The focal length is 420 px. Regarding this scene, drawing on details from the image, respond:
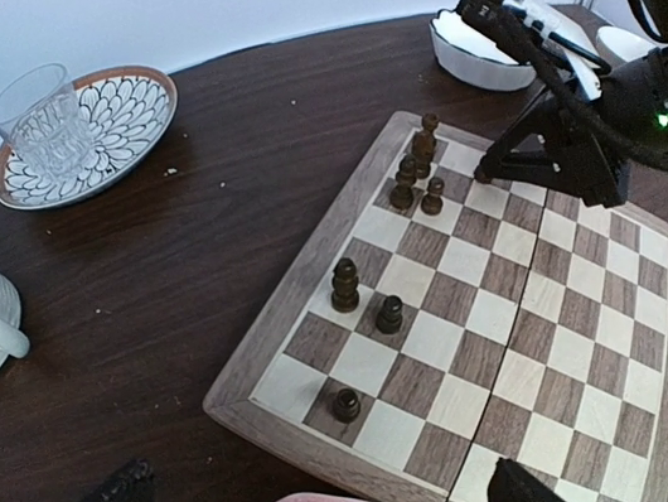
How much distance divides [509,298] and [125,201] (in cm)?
31.4

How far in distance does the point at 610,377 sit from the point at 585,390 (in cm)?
2.3

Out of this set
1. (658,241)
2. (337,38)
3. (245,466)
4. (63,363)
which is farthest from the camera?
(337,38)

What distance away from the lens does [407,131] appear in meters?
0.34

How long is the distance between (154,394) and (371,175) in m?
0.22

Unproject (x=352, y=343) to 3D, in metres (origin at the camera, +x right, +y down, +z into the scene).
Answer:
(0.011, 0.053, 0.240)

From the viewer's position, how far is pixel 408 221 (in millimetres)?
289

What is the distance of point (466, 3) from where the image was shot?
21.1 cm

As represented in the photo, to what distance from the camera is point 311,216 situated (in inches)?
12.75

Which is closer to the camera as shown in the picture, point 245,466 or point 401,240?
point 245,466

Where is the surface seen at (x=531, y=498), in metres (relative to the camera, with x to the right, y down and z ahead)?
(0.041, 0.050, 0.070)

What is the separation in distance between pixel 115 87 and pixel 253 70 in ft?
0.52

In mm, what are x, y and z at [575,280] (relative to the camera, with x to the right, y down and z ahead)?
(166, 19, 260)

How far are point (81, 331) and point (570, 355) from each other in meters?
0.34

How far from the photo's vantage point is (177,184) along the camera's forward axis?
34.6cm

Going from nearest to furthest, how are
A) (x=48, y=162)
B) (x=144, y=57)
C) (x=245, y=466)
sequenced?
(x=245, y=466)
(x=48, y=162)
(x=144, y=57)

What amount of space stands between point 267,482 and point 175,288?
0.15 m

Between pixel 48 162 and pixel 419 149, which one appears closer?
pixel 419 149

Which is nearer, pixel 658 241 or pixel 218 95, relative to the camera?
pixel 658 241

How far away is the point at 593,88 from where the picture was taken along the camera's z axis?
19.3 centimetres

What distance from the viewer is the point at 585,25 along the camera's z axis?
56.1cm

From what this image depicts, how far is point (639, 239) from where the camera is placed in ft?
0.92

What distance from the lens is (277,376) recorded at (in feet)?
0.75
